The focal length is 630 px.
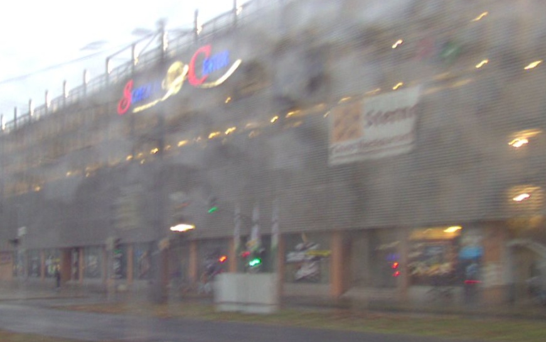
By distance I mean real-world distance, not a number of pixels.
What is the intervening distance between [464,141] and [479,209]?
13.2 feet

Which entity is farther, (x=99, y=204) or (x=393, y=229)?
(x=99, y=204)

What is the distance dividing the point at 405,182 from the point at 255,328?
25691 mm

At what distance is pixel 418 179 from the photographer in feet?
138

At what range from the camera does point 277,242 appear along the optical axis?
4696 cm

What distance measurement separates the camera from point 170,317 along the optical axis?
72.8ft

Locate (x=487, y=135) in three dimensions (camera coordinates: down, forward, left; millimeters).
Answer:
(-1749, 38953, -11711)

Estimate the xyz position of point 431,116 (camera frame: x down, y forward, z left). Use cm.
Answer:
(-303, 4165, -931)

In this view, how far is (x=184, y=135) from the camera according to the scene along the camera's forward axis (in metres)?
64.4

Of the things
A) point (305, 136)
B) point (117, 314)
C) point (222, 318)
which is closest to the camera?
point (222, 318)

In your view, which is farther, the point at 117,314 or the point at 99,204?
the point at 99,204

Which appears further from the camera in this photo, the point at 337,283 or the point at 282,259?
the point at 282,259

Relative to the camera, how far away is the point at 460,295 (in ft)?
129

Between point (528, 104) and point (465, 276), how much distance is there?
384 inches

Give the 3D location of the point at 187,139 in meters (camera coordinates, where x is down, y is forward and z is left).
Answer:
(-2.89, 58.34, 7.94)

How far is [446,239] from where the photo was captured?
1590 inches

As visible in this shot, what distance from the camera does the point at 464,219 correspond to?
3921 centimetres

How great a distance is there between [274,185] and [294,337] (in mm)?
35317

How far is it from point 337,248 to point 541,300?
1333cm

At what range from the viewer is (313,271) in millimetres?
47186

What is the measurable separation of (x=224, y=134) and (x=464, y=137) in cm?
2113

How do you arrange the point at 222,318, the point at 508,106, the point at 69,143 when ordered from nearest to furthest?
the point at 222,318 < the point at 508,106 < the point at 69,143

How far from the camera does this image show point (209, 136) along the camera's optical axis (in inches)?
2196
